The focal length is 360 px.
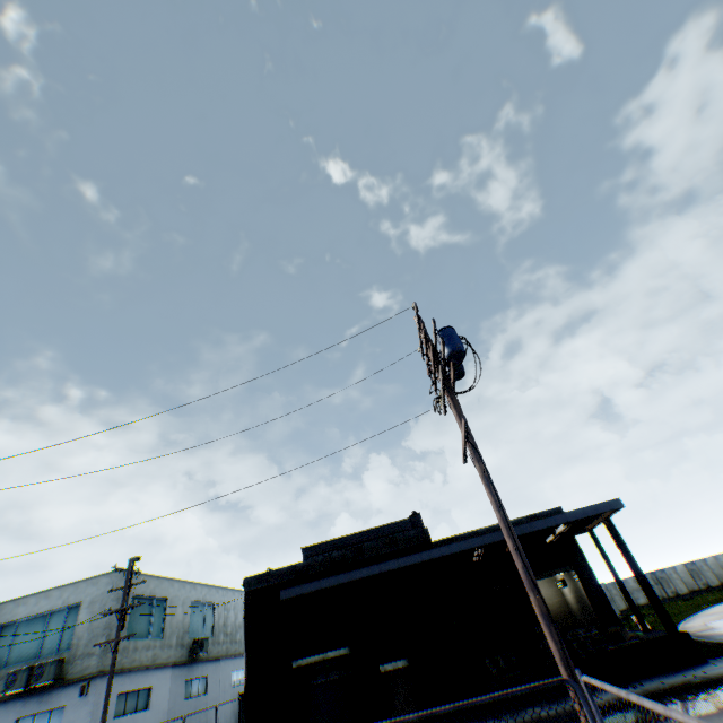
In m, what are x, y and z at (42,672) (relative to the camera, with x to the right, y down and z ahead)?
(-17.37, 16.94, 19.67)

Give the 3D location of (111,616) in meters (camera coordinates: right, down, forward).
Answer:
(-14.80, 15.06, 21.38)

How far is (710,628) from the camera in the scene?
20469 millimetres

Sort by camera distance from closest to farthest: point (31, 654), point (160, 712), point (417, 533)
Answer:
point (417, 533), point (31, 654), point (160, 712)

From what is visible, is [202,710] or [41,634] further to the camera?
[202,710]

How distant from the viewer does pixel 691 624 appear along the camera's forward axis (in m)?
23.6

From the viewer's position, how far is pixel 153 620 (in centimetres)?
2436

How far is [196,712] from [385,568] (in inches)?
870

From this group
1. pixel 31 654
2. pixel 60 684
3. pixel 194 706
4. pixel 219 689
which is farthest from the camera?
pixel 219 689

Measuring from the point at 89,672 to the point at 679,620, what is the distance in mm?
39763

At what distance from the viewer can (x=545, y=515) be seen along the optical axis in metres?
21.1

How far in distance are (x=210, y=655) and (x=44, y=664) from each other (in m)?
12.3

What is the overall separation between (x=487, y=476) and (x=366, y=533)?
669 inches

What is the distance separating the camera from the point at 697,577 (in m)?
43.0

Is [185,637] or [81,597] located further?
[185,637]

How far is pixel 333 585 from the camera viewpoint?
655 inches

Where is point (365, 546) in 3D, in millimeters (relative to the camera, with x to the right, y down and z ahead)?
(203, 9468, 18531)

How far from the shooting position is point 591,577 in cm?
1905

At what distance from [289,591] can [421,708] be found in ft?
23.2

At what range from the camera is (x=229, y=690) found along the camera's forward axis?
2991 centimetres

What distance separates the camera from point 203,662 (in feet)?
91.7

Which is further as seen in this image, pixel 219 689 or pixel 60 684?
pixel 219 689

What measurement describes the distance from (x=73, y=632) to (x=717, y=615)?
4140 centimetres
